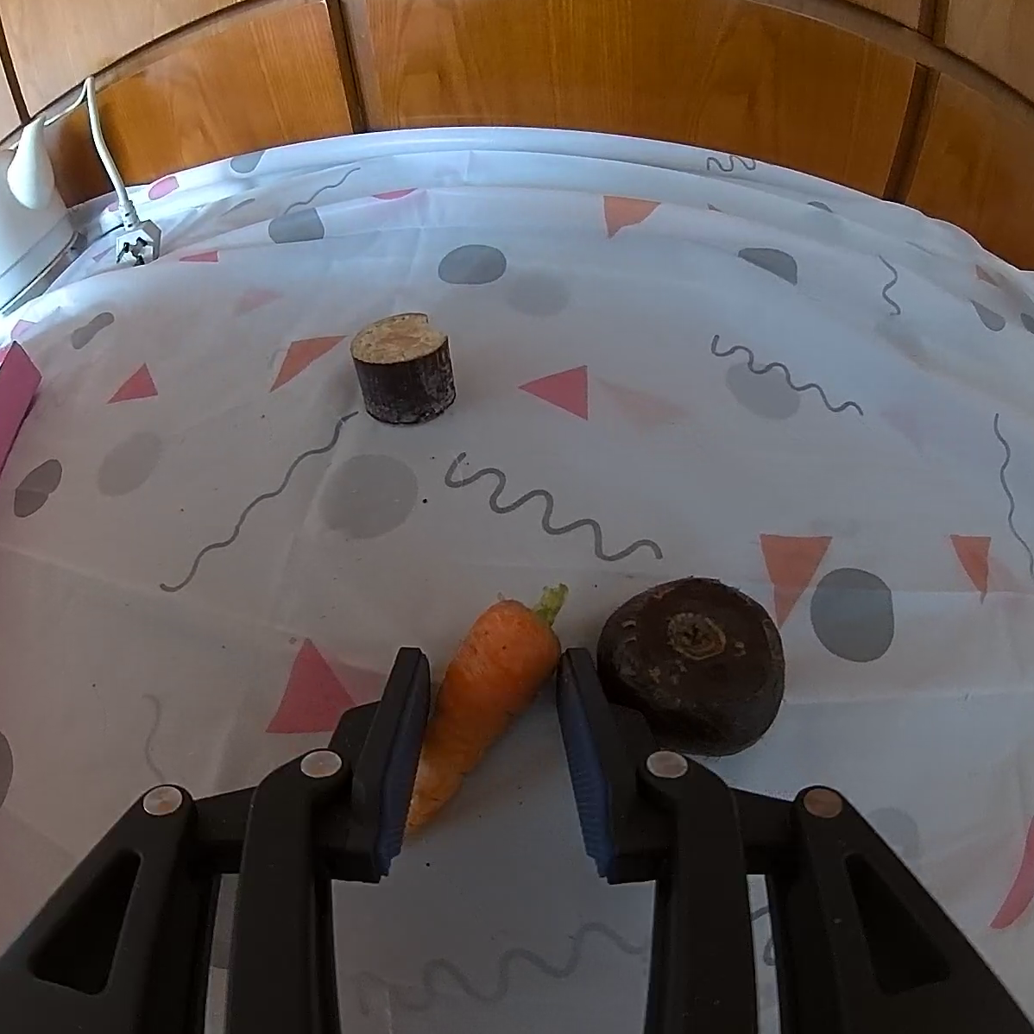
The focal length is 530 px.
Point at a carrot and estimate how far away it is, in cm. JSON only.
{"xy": [510, 650], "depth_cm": 11.1}
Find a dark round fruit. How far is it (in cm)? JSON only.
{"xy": [692, 653], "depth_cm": 10.5}
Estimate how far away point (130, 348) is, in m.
0.21
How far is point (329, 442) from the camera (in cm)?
17.1
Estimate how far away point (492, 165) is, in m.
0.27
